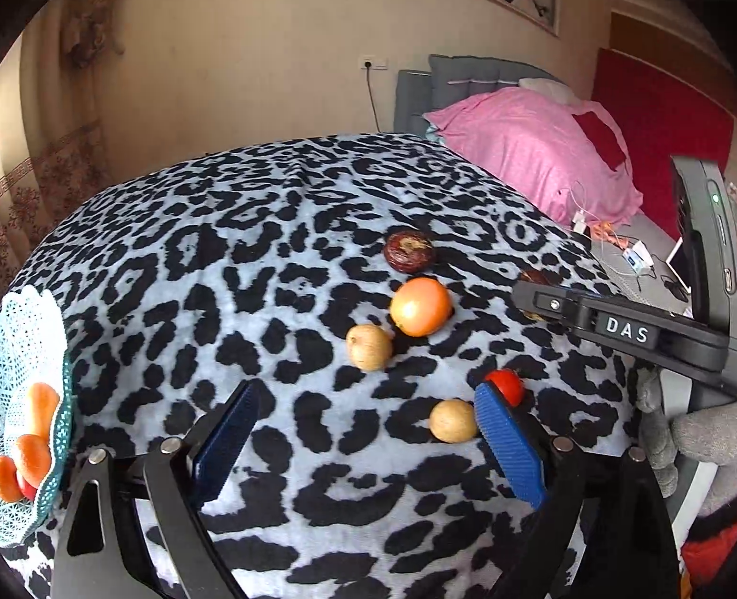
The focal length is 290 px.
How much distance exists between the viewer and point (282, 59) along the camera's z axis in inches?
43.39

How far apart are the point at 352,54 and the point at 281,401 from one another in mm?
1784

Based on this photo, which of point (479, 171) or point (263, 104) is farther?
point (263, 104)

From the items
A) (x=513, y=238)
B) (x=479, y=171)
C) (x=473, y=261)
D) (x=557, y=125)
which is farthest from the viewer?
(x=557, y=125)

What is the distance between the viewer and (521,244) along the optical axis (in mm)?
288

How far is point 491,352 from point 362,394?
9.6cm

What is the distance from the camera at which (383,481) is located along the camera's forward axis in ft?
0.433

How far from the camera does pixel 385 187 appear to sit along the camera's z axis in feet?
1.107

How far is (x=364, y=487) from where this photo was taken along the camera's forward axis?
12.9cm

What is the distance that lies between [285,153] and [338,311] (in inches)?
13.13

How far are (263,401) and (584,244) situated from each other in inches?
49.08

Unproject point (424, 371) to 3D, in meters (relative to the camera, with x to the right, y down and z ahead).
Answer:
(0.036, 0.045, 0.181)

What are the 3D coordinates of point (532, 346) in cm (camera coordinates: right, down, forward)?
(12.5, 3.5, 19.7)

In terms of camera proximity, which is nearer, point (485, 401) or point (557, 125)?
point (485, 401)

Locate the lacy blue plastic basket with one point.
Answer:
(25,345)

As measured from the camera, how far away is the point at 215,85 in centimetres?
104.7

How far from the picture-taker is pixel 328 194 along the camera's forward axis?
315 mm

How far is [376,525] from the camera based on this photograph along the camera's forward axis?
11.4 centimetres
